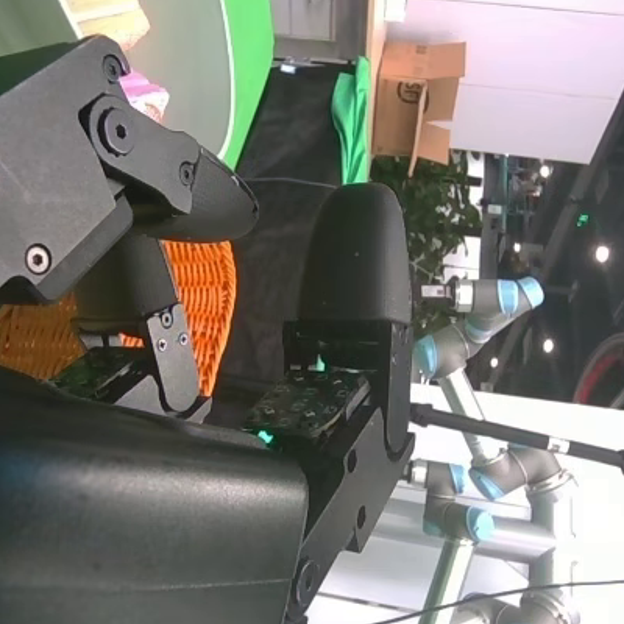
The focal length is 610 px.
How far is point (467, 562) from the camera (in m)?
1.43
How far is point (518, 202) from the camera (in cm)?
609.5
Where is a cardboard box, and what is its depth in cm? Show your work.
Location: (421, 75)
Edges: (405, 155), (426, 46)
Size in the image = √((426 − 405)² + (155 − 46)²) = 111 px
Physical size ≈ 45.5 cm
Distance = focal length × physical size ÷ size in the image = 610 × 45.5 ÷ 111 = 250.0 cm
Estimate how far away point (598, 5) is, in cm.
237.7
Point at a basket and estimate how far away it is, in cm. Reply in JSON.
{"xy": [30, 340], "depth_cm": 32.0}
